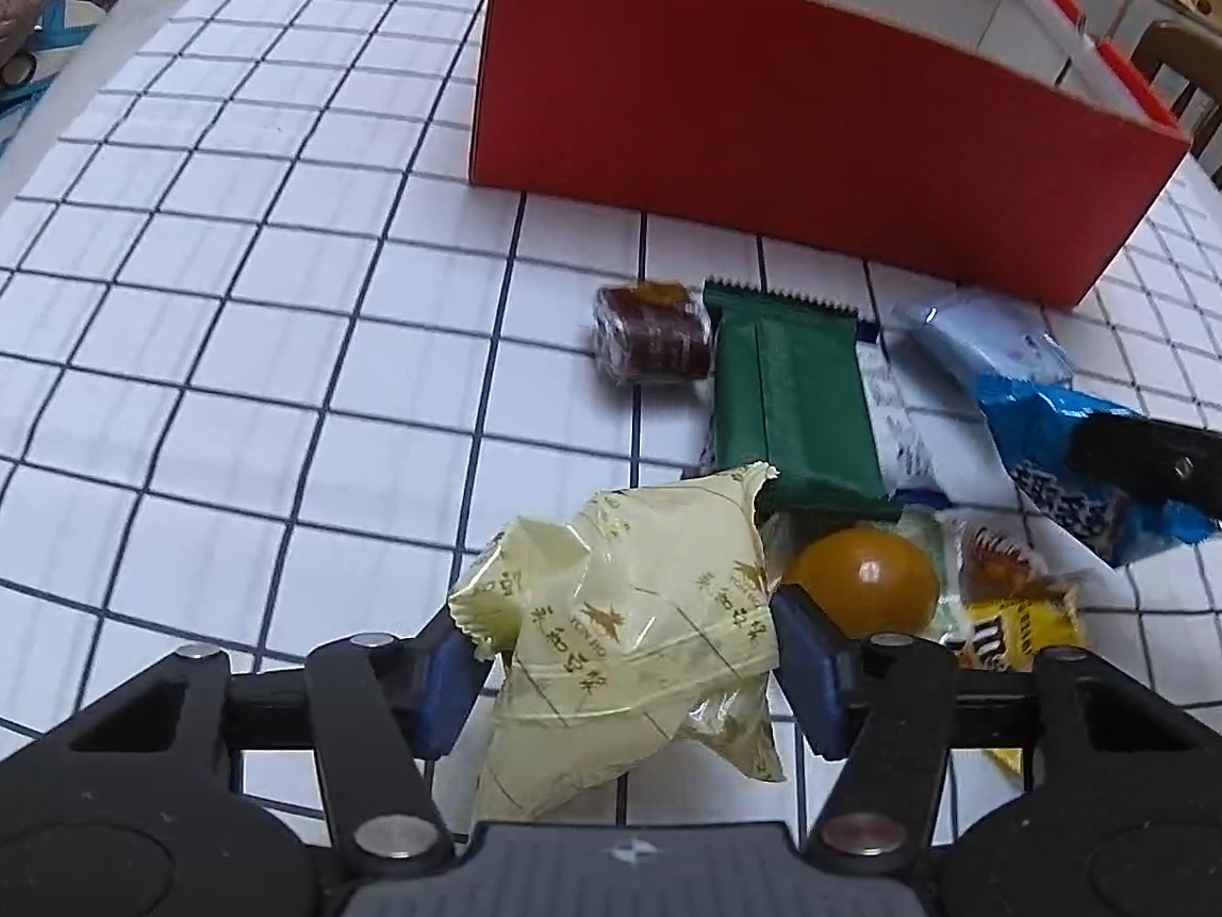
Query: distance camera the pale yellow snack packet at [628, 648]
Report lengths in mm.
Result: 128 mm
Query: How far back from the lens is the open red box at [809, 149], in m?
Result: 0.274 m
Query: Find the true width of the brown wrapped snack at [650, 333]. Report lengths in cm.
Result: 3.4 cm
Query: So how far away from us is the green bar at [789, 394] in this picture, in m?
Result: 0.227 m
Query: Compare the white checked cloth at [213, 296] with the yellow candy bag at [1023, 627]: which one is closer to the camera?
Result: the yellow candy bag
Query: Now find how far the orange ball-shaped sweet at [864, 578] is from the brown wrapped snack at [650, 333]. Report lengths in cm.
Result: 9.4 cm
